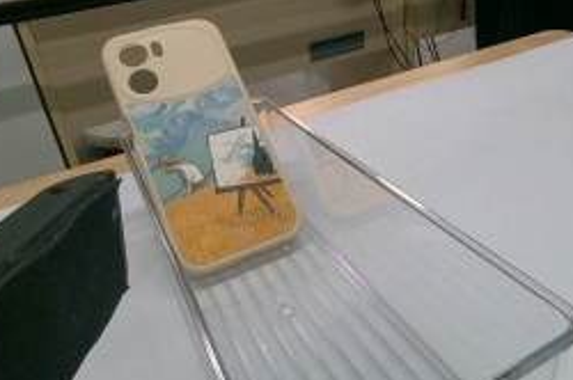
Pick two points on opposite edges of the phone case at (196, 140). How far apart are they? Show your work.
True size ~ 7.7 cm
Edge pixels: (141, 164), (255, 115)
Size in pixels = sqrt((255 - 141)**2 + (164 - 115)**2) = 124 px
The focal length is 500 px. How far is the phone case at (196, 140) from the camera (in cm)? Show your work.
Depth = focal length * true size / size in pixels = 500 * 7.7 / 124 = 31.0 cm
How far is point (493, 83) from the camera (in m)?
0.518
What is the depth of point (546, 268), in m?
0.267
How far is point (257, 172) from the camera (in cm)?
30.9
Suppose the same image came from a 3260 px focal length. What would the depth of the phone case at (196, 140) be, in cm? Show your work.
Depth = focal length * true size / size in pixels = 3260 * 7.7 / 124 = 202.4 cm
